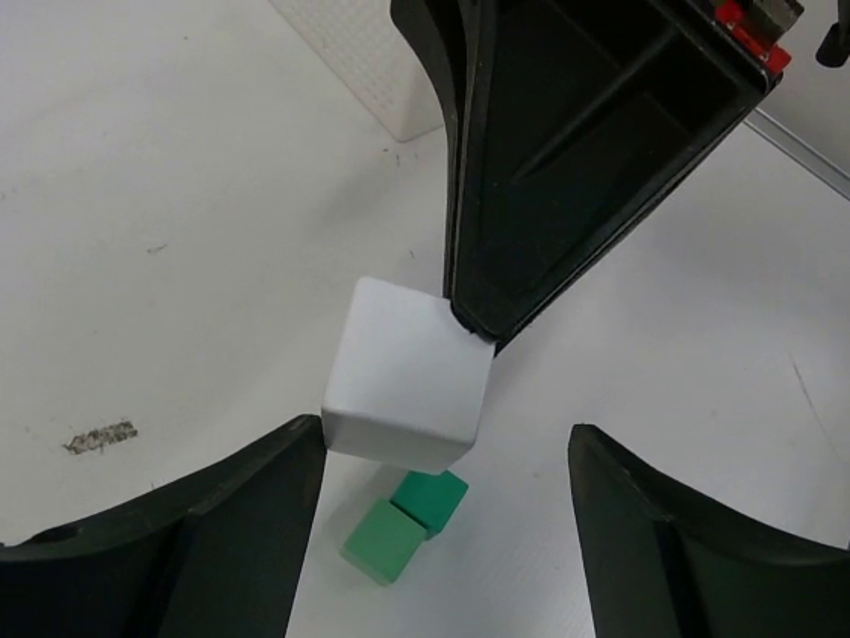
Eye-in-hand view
How far apart sideways are the gripper tips and the white notched block at x=408, y=382, and in what direction, in cm? 0.5 centimetres to the left
Depth reading at the white notched block at x=408, y=382, in cm? about 11.5 centimetres
